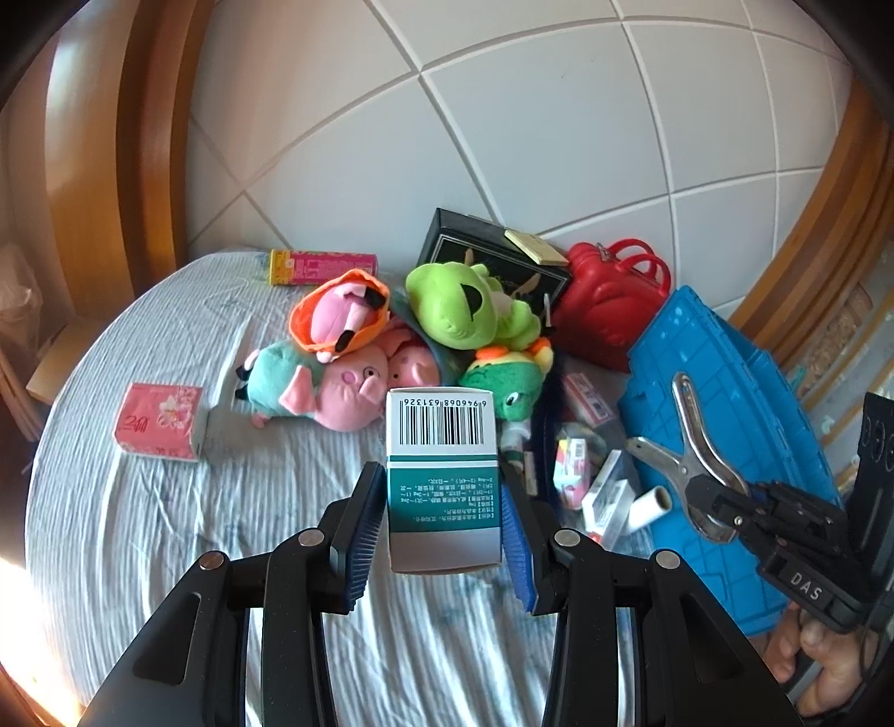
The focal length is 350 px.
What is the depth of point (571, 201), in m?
0.62
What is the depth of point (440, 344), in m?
0.50
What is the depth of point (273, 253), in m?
0.55
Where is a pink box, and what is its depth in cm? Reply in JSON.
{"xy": [162, 420], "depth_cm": 30.9}
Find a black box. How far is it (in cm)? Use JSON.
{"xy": [457, 238], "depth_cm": 56.9}
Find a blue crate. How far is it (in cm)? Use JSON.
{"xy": [718, 364], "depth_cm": 39.8}
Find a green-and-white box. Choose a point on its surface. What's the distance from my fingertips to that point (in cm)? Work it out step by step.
Where the fingertips would meet: at (440, 472), depth ~ 13.1 cm
Green-and-white box: at (442, 433), depth ~ 10.6 cm
Forward = object depth - fingertip depth = 10.6 - 13.1 = -2.5 cm
Right of the fingertips ~ 0.1 cm
Down from the fingertips ~ -1.9 cm
Distance = sqrt(forward**2 + right**2 + down**2) = sqrt((-2.5)**2 + 0.1**2 + (-1.9)**2) = 3.1 cm
